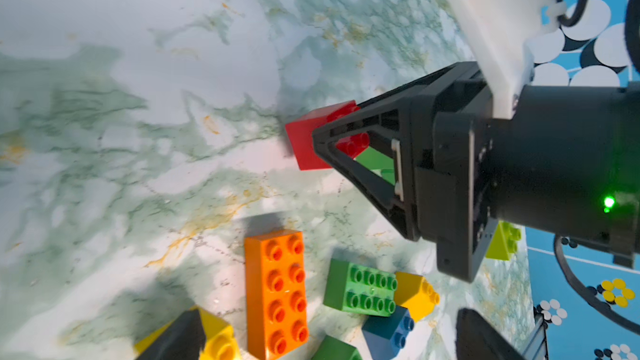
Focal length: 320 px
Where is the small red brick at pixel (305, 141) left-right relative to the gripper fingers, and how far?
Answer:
left 0.011 meters
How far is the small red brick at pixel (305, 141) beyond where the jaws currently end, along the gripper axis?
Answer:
0.126 meters
